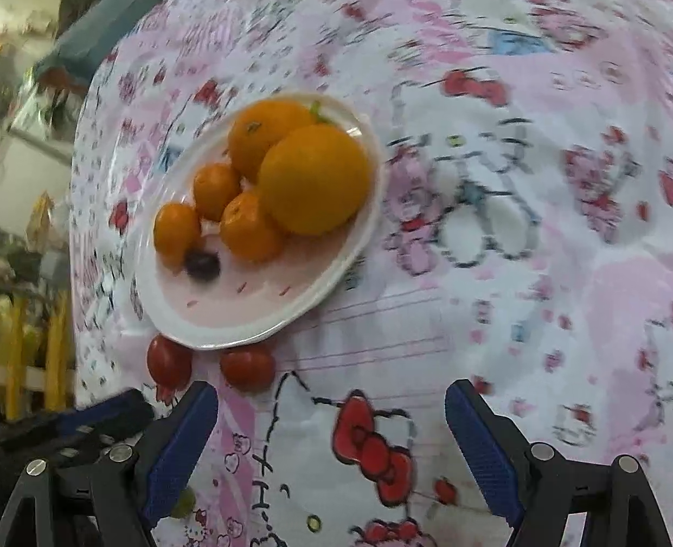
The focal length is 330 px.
the spot at (604, 169) depth estimate (metres) ... 0.131
the spot at (588, 326) distance to camera (metres) ... 0.117
the spot at (215, 58) observed depth (metres) ... 0.350
the spot at (220, 102) observed depth (metres) ... 0.287
